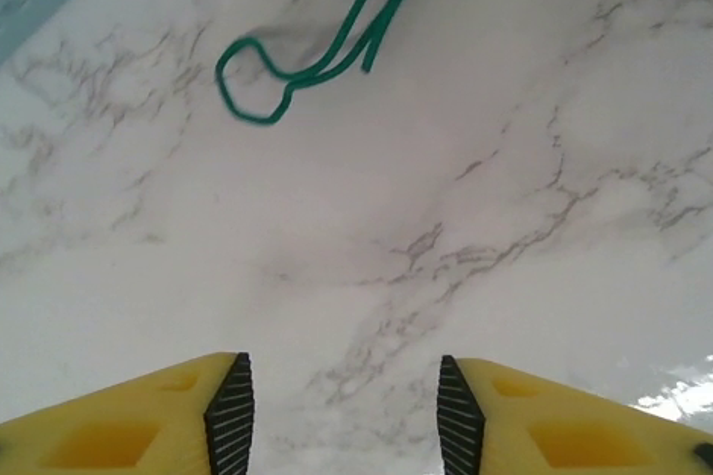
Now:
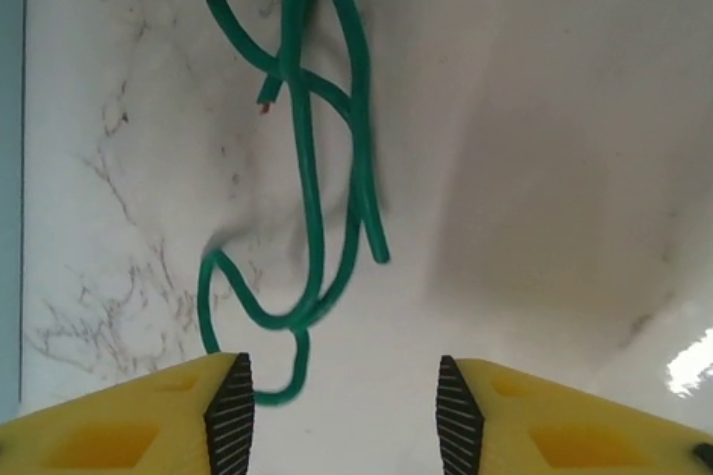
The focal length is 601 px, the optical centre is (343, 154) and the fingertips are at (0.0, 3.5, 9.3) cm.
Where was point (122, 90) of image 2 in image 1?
out of view
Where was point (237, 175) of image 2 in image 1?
out of view
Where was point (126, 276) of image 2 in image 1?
[157, 38]
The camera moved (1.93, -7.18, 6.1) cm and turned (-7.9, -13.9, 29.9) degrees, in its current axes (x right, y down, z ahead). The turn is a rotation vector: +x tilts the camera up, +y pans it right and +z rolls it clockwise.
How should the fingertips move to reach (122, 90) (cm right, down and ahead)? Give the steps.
Match in image 1: out of view, so can't triangulate
Depth ≈ 11.4 cm
Right of the camera = (x − centre x) × depth ÷ focal length = (122 − 343) × 11.4 ÷ 601 = -4.2 cm
Down from the camera = (y − centre y) × depth ÷ focal length = (90 − 154) × 11.4 ÷ 601 = -1.2 cm
Offset = (right, down, depth) − fingertips = (-4.2, -1.2, 11.4) − (0.0, 3.5, 9.3) = (-4.2, -4.7, 2.1) cm
Between the fingers? no
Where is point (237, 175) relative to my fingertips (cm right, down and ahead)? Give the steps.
Match in image 1: out of view, so can't triangulate
Depth ≈ 11.2 cm
Right of the camera = (x − centre x) × depth ÷ focal length = (237 − 343) × 11.2 ÷ 601 = -2.0 cm
Down from the camera = (y − centre y) × depth ÷ focal length = (175 − 154) × 11.2 ÷ 601 = 0.4 cm
Offset = (right, down, depth) − fingertips = (-2.0, 0.4, 11.2) − (0.0, 3.5, 9.3) = (-2.0, -3.1, 1.9) cm
Between the fingers? no
